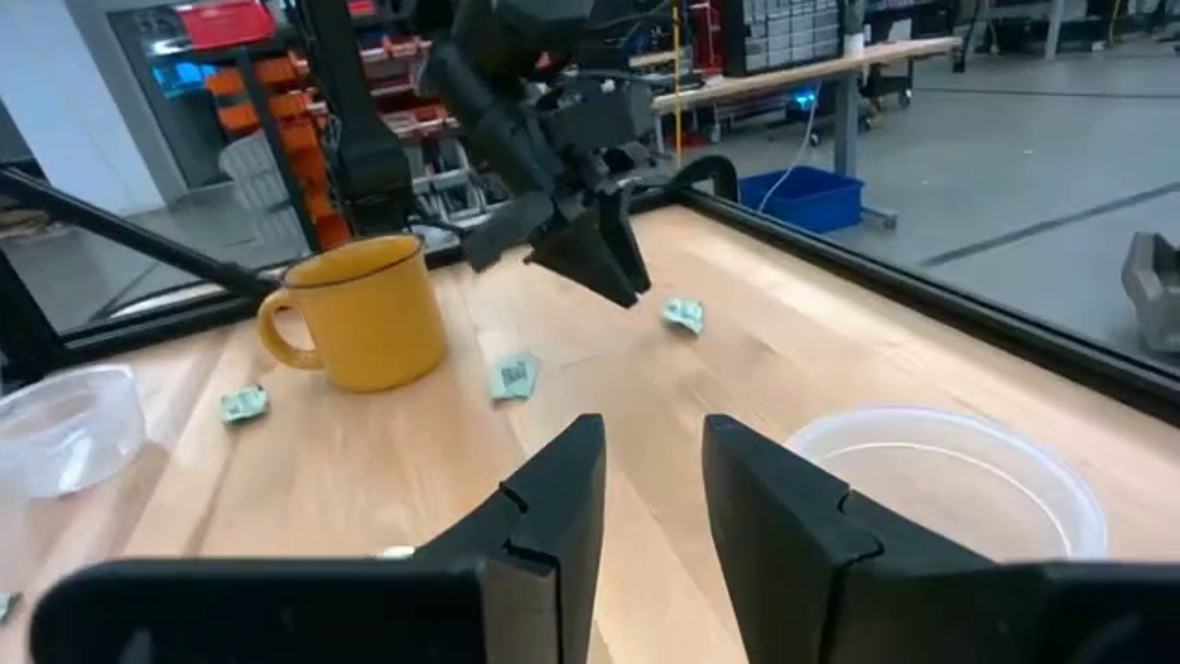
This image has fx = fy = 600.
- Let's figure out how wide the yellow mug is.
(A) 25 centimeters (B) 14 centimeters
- (B)
